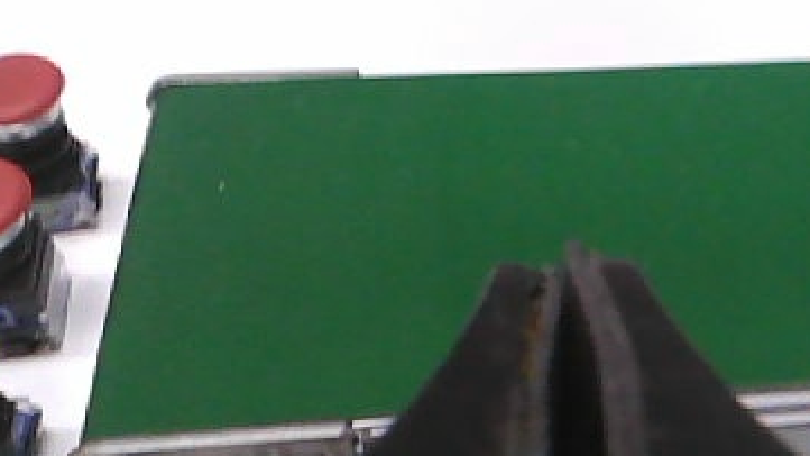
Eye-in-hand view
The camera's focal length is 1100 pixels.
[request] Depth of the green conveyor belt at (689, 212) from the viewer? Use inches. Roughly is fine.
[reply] 16
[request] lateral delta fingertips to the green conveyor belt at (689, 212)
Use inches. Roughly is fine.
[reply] right by 2
